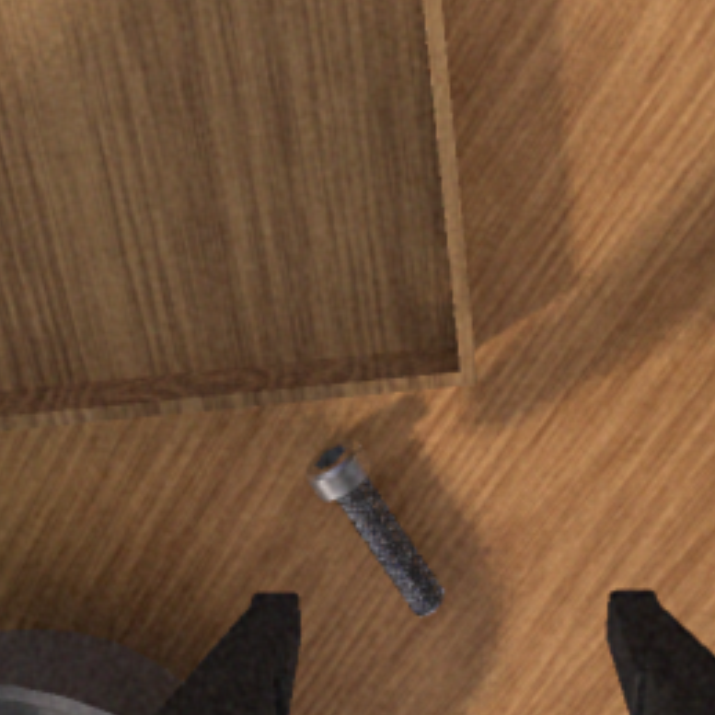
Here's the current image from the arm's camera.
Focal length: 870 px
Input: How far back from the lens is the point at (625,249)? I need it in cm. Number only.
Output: 15.9
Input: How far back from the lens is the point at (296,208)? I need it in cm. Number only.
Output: 15.7
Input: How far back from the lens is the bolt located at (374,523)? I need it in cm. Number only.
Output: 17.6
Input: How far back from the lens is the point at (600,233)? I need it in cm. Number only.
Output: 15.8
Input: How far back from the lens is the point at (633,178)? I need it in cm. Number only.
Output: 15.3
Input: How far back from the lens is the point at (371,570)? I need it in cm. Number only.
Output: 19.1
